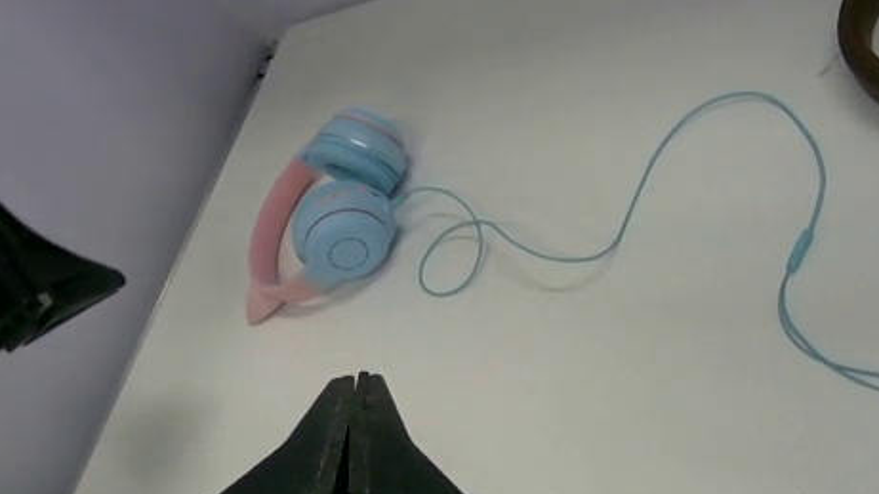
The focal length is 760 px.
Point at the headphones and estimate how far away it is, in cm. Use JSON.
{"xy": [346, 226], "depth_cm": 59.5}
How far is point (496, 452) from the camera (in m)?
0.487
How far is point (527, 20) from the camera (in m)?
0.658
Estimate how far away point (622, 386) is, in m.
0.452
